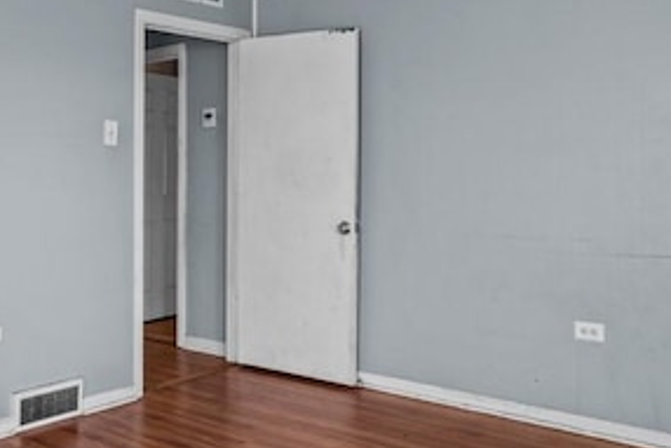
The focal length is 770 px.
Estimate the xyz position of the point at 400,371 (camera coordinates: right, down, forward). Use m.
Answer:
(0.36, 0.88, 4.73)

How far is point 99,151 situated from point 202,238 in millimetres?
1575

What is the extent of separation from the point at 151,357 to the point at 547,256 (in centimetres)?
277

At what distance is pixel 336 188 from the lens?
477 centimetres

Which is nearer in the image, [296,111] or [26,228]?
[26,228]

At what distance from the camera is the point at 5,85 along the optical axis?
360 cm

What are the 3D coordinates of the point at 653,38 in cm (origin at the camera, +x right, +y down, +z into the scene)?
(150, -90, 392)

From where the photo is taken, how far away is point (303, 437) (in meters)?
3.89

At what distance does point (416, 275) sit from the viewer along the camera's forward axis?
183 inches

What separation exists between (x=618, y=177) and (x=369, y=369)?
1809 mm

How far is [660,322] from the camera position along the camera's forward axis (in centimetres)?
397

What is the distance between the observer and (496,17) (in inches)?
170

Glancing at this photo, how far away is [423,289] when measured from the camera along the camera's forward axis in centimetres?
463

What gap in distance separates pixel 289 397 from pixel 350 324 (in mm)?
582

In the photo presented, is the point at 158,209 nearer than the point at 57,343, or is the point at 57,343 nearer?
the point at 57,343

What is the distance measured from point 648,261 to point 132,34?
2.96 metres

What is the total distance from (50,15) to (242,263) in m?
2.09

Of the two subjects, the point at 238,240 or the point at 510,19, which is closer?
the point at 510,19

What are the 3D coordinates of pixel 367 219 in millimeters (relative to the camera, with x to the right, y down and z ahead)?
(175, -34, 4823)

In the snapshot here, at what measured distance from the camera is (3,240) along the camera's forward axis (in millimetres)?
3636

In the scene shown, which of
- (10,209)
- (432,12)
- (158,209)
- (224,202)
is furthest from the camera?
(158,209)

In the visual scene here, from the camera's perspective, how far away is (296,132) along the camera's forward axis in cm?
487

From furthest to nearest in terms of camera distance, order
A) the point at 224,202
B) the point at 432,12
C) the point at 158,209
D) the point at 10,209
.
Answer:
the point at 158,209 > the point at 224,202 > the point at 432,12 > the point at 10,209
